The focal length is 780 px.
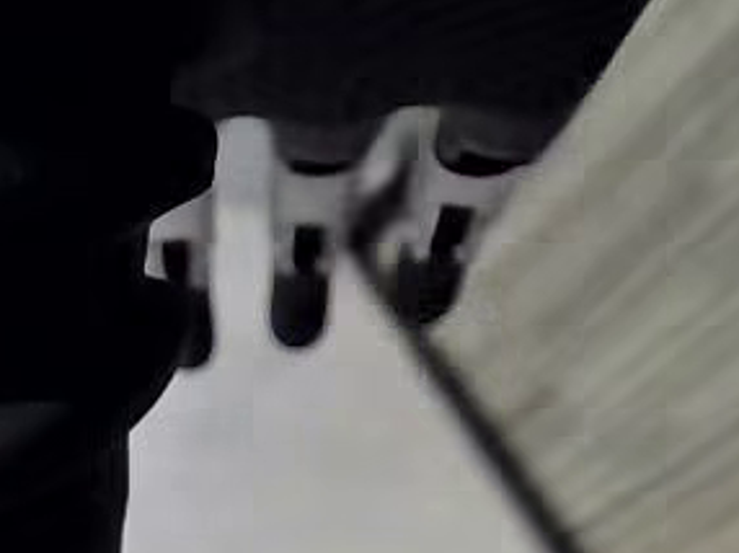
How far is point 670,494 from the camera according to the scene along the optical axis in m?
0.672

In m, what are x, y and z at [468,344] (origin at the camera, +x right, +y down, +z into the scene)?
(0.096, 0.069, 0.798)

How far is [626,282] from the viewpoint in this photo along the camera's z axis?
714 millimetres

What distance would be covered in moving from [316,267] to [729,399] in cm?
57.4

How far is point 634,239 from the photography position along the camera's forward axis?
28.12 inches

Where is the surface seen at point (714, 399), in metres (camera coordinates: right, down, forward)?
(0.267, 0.100, 0.663)

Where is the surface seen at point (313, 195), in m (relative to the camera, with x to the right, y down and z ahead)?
(-0.011, -0.015, 0.147)

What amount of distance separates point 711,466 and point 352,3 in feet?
2.168

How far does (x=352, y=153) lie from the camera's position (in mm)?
127

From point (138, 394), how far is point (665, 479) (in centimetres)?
68.1

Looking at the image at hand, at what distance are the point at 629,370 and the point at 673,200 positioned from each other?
141mm

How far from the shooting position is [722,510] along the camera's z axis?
0.645 meters

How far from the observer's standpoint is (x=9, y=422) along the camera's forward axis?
0.059 m

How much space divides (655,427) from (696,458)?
3.9cm

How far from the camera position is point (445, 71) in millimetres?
94

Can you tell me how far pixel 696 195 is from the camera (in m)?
0.683

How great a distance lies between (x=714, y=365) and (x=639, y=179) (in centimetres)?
16.3

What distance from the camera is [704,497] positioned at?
655 mm
